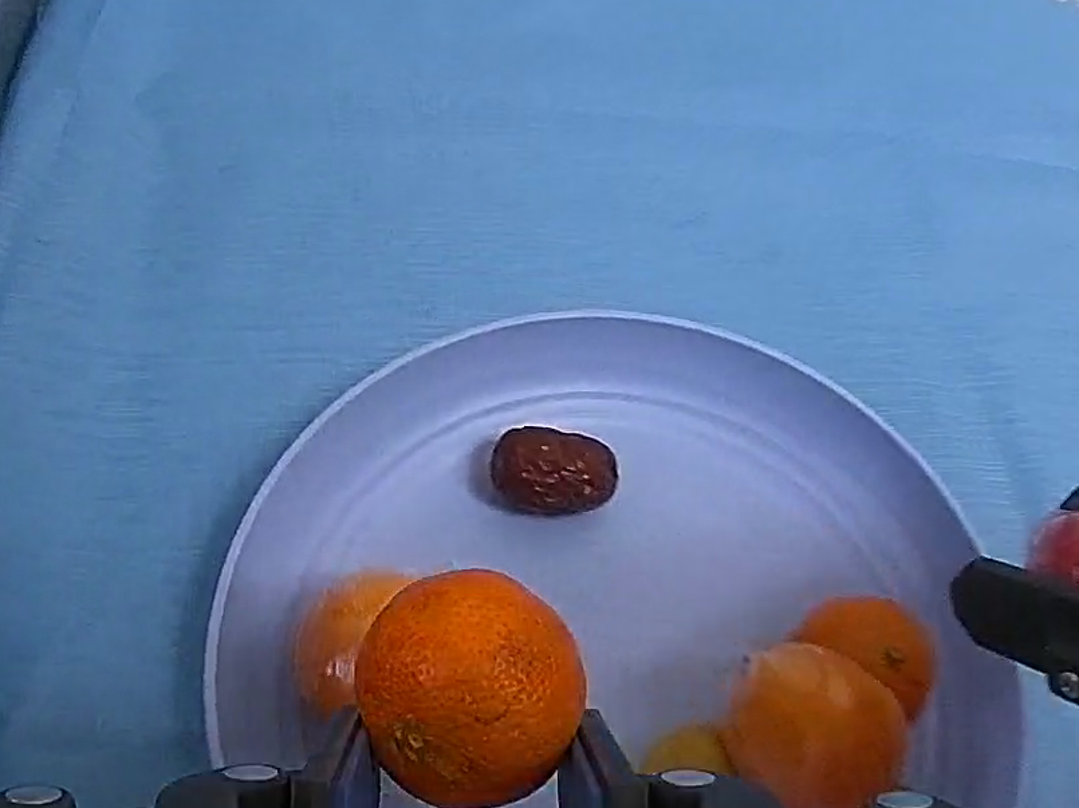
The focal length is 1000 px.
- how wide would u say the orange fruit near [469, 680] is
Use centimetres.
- ~3.2 cm
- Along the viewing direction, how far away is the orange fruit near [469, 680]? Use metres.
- ~0.131 m
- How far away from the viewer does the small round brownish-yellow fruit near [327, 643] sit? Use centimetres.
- ~20.8 cm
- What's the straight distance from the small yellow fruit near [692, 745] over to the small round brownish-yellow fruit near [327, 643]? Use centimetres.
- ~8.3 cm
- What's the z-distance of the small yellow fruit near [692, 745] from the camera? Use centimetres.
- ~21.2 cm
